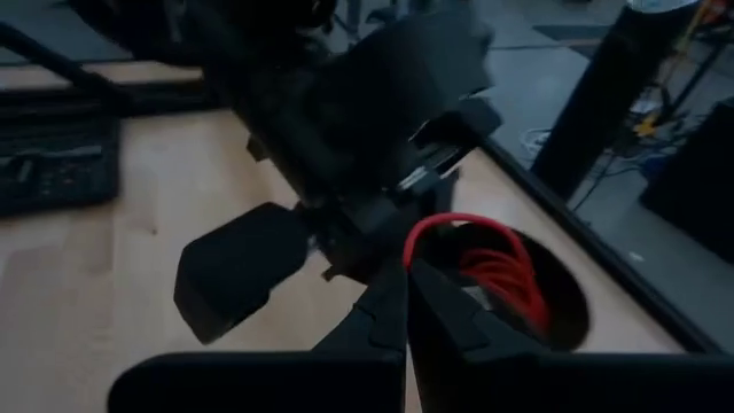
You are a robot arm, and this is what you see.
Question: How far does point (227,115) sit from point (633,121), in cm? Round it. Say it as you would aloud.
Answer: Two hundred forty-five centimetres.

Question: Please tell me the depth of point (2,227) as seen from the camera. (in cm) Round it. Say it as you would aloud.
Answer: Thirty-eight centimetres.

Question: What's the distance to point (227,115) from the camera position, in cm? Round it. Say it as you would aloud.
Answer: Fifty-eight centimetres.

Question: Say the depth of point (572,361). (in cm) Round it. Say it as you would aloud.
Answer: Four centimetres.

